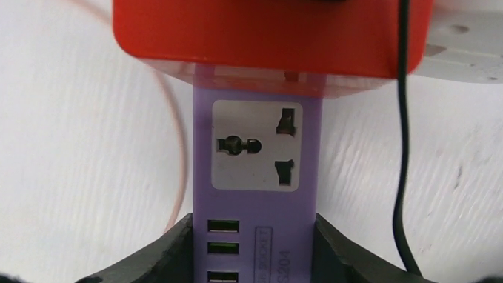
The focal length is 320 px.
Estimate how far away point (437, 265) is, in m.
0.174
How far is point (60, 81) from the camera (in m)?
0.159
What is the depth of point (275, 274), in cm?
12.6
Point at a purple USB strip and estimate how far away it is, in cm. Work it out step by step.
Position in the image: (251, 278)
Edge pixels: (193, 207), (315, 214)
Apparent size = sqrt((315 - 193)**2 + (214 - 207)**2) = 122 px
Actual size ~ 4.6 cm
Distance = focal length * actual size / apparent size = 320 * 4.6 / 122 = 12.1 cm
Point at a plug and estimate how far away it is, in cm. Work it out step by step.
Position in the image: (258, 132)
Edge pixels: (211, 144), (300, 147)
Apparent size = sqrt((300 - 211)**2 + (147 - 144)**2) = 89 px
Actual size ~ 3.2 cm
Distance = focal length * actual size / apparent size = 320 * 3.2 / 89 = 11.5 cm
